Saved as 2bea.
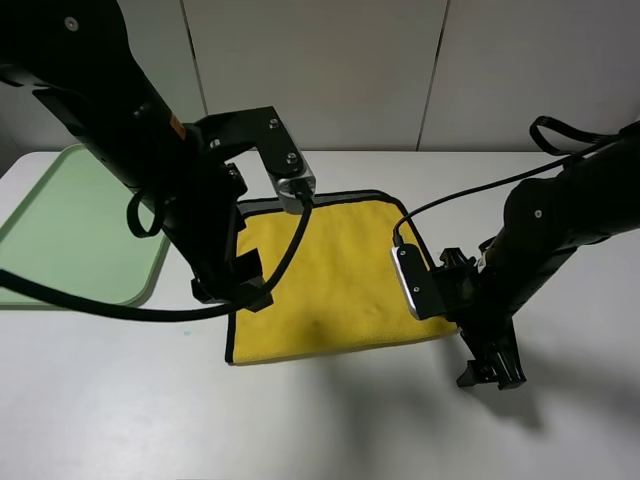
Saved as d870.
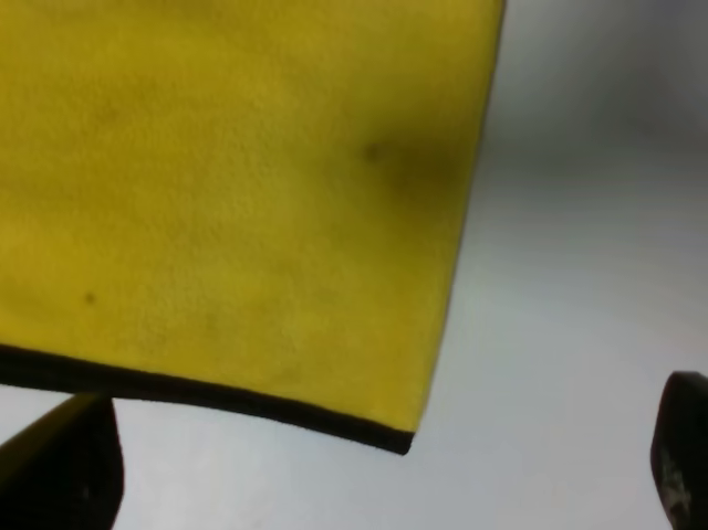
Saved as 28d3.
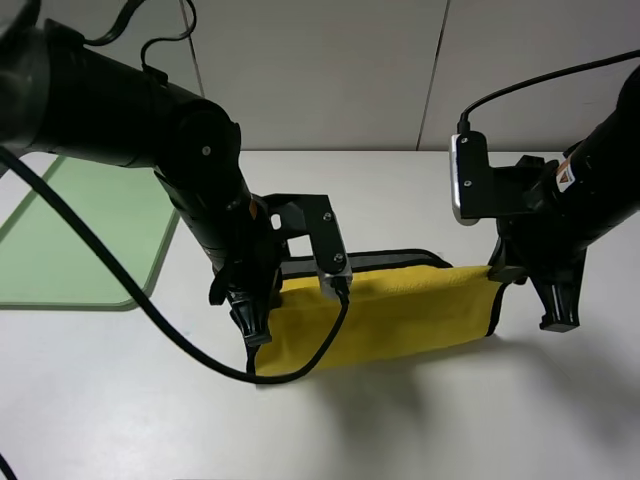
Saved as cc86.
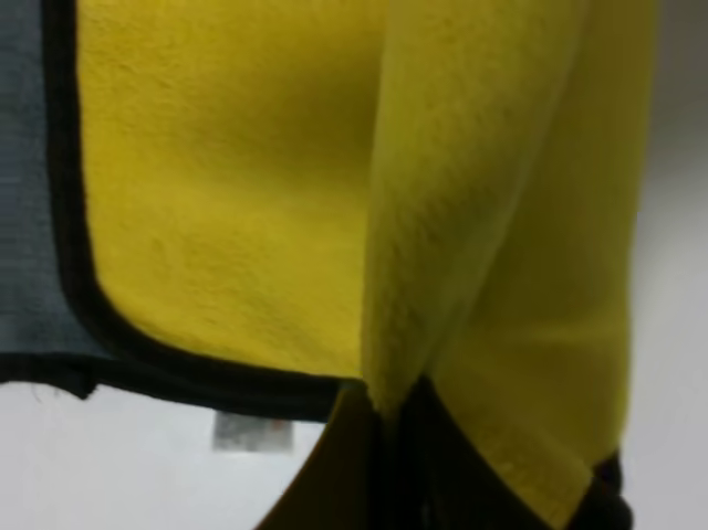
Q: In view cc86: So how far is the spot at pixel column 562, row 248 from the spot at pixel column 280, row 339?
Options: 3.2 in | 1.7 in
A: 3.2 in
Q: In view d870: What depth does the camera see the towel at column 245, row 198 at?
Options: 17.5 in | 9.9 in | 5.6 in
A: 9.9 in
